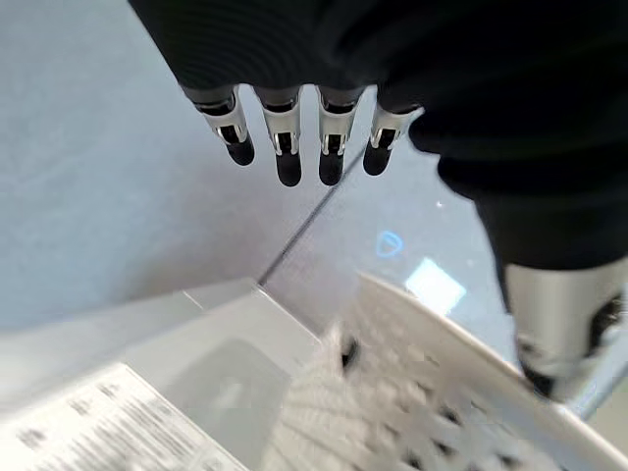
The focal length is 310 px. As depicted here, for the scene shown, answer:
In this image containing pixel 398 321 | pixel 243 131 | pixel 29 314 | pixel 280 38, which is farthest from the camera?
pixel 29 314

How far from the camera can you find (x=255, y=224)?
59.2cm

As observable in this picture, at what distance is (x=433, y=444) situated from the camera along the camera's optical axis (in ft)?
0.47

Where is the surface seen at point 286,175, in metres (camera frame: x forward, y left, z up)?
(0.192, 0.023, 0.049)

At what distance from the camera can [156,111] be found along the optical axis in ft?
1.96

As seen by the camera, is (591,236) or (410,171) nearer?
(591,236)

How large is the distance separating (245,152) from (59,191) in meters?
0.61

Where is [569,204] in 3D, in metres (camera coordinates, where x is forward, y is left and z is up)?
(0.063, -0.050, 0.010)

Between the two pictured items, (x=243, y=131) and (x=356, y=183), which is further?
(x=356, y=183)

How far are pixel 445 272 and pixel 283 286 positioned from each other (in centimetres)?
31.9

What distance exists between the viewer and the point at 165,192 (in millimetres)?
588

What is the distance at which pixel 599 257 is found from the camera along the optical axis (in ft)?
0.23

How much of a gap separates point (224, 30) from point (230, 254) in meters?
0.56

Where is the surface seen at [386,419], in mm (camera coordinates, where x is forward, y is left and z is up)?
(161, -33, -87)

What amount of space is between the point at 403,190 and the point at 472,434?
20.52 inches

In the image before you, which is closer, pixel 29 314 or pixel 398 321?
pixel 398 321

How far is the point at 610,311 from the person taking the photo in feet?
0.26

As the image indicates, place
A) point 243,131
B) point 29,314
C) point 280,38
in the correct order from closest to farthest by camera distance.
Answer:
1. point 280,38
2. point 243,131
3. point 29,314

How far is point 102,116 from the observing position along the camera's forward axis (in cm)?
59.2

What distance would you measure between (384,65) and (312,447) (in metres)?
0.18

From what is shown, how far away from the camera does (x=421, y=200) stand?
1.990ft

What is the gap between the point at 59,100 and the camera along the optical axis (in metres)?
0.59

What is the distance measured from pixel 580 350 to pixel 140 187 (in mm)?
669
